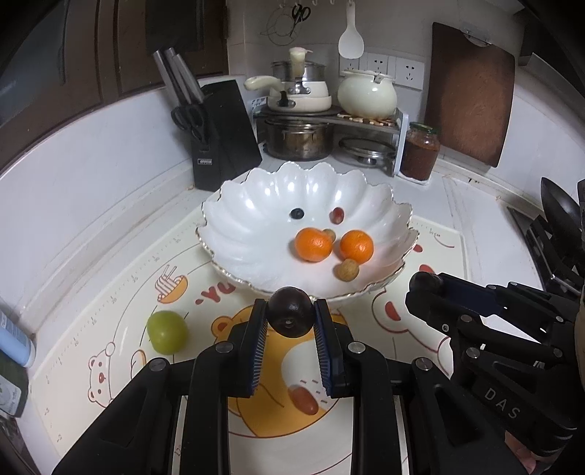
> I'd like the distance from the camera to the dark purple plum @ (x=291, y=317). I need it in millimetres. A rough figure will do. Format: JSON
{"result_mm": 109}
> I'd like the distance from the camera to the black knife block @ (x=219, y=135). I need it in millimetres. A rough figure will do. Format: JSON
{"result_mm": 380}
> I'd like the distance from the camera to the sauce jar @ (x=420, y=151). I need it in millimetres. A rough figure will do. Format: JSON
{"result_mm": 451}
> I'd like the distance from the camera to the green fruit @ (x=166, y=331). I need it in millimetres. A rough figure will do. Format: JSON
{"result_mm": 187}
> I'd like the distance from the camera to the red grape @ (x=304, y=400). I need it in millimetres. A rough figure will do. Format: JSON
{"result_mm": 175}
> I'd like the distance from the camera to the rack @ (x=402, y=141). I need it in millimetres. A rough figure will do. Format: JSON
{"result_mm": 435}
> Is the separation between the white scalloped bowl @ (x=241, y=234) and the camera under 200mm? Format: JSON
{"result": false}
